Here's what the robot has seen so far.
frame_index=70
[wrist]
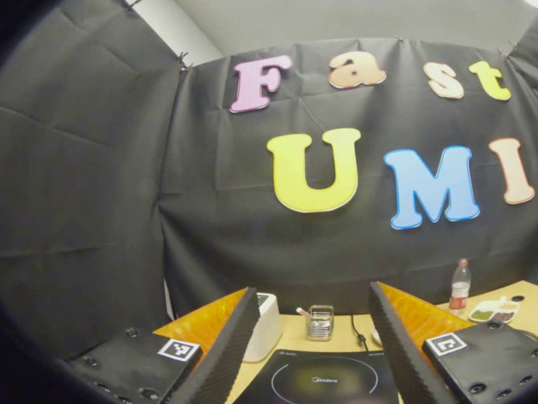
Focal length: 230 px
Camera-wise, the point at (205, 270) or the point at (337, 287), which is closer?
point at (337, 287)
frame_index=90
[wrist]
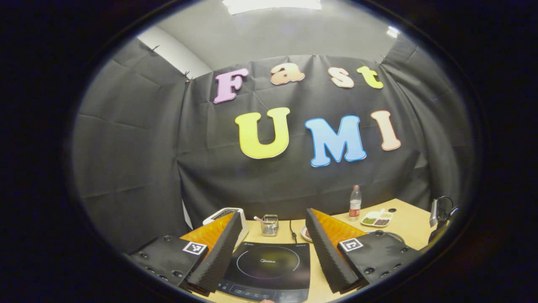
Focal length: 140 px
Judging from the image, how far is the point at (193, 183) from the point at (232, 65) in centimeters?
126.2
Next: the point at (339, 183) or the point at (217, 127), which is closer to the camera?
point at (339, 183)
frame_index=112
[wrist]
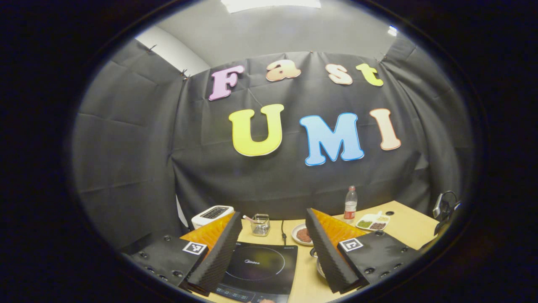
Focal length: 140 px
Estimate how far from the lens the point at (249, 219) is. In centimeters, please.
57.9
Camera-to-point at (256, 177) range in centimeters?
79.7
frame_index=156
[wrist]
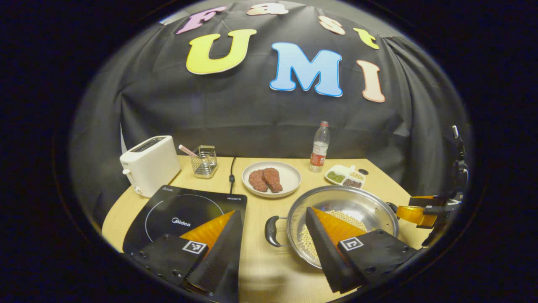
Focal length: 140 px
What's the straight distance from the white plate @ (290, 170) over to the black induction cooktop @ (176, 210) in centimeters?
45.1
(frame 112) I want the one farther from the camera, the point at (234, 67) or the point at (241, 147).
point at (234, 67)
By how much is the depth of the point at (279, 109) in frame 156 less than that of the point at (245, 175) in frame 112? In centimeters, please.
20.8
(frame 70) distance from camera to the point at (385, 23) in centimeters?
144.4
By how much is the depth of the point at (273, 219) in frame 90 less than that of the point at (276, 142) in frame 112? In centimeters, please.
11.8
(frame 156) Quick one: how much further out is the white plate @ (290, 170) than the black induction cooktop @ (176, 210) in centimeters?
30.1
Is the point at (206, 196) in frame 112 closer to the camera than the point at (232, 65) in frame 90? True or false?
true
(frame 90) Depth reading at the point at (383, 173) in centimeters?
66.3
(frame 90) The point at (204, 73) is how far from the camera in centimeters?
192.8
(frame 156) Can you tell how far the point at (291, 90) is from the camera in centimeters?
56.2
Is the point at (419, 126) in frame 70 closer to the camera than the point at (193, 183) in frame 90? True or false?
true
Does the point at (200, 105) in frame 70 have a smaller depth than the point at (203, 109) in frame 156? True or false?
false
